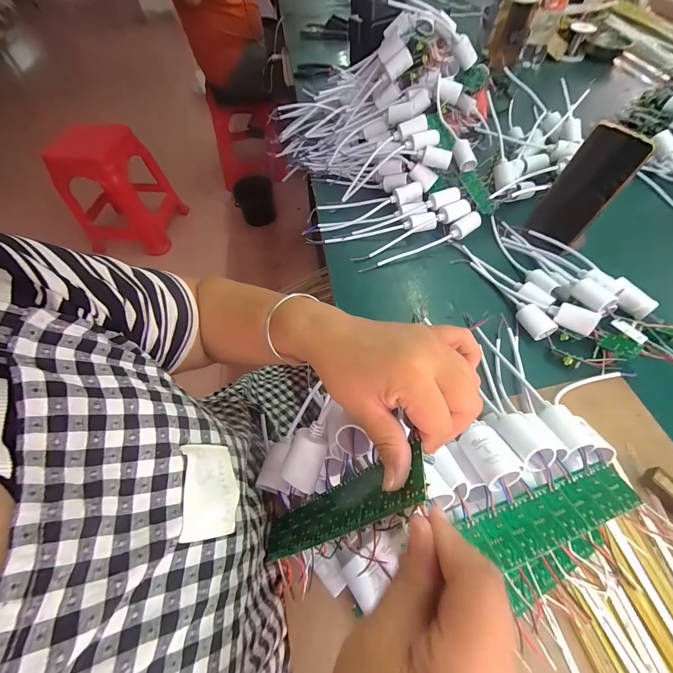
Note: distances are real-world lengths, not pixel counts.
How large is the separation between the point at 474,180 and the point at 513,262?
158mm

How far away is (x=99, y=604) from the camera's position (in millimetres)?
144

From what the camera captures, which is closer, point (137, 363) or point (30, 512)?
point (30, 512)

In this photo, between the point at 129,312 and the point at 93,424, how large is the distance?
8.8 cm

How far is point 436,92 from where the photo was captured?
1.826ft

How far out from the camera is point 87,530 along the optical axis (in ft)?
0.508

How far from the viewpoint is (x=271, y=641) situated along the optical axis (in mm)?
239

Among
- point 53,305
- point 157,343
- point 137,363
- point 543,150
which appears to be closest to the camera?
point 53,305

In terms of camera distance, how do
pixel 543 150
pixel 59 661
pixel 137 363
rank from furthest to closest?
pixel 543 150
pixel 137 363
pixel 59 661

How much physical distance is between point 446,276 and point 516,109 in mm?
583

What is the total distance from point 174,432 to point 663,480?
0.446 metres

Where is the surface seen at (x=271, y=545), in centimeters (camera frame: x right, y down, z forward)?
(-5.9, 19.0, 28.8)

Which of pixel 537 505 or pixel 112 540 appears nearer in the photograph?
pixel 112 540

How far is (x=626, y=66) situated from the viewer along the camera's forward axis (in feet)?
2.899

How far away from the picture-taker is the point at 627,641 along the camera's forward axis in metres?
0.256

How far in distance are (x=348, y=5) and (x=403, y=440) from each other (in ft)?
6.437

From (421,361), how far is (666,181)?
774 mm

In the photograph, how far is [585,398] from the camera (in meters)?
0.372

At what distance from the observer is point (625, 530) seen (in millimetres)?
294

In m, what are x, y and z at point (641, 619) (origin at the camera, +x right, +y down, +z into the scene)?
(0.253, 0.235, 0.263)

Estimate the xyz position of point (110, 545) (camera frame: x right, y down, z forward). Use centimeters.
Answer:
(-11.5, 10.7, 16.2)

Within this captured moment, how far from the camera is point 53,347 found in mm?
185

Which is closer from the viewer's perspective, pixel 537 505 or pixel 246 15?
pixel 537 505
